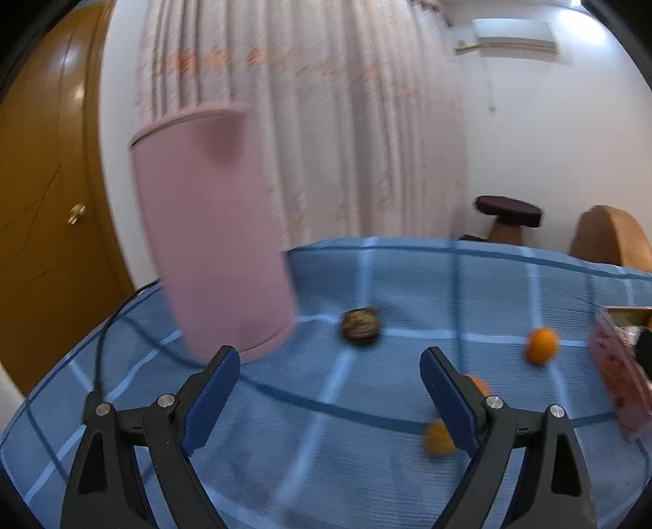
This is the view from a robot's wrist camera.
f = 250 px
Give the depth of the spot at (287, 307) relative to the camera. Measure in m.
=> It's about 0.261 metres away.
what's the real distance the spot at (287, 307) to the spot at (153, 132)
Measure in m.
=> Somewhere around 0.212 metres.
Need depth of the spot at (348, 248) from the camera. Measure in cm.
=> That's 30.6 centimetres.
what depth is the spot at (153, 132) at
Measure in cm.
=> I'd estimate 12.9 centimetres.
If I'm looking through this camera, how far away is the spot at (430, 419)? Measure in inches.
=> Roughly 6.0 inches from the viewpoint.
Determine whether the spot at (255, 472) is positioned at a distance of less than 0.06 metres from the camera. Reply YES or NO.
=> NO
